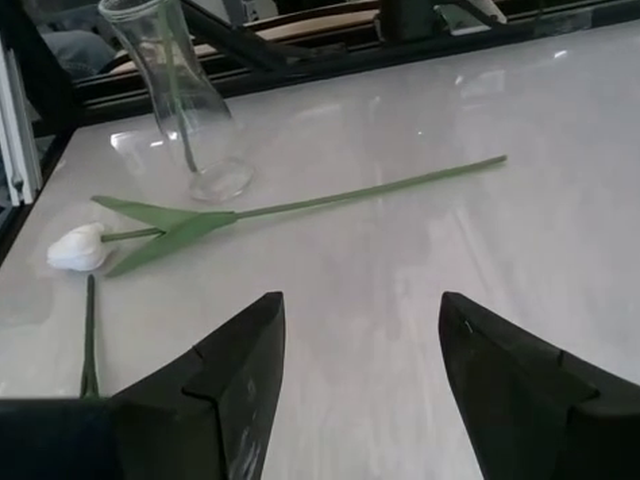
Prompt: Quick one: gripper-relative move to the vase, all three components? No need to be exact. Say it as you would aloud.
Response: Left by four inches, up by one inch, forward by eight inches

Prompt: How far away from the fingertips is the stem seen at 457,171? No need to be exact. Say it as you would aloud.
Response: Nine inches

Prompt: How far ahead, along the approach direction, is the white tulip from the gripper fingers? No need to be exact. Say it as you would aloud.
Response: Seven inches

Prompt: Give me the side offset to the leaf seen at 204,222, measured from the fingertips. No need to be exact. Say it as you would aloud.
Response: Left by four inches

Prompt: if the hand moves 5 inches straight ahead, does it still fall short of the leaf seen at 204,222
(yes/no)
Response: Yes

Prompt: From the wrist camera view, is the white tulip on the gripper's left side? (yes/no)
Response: Yes

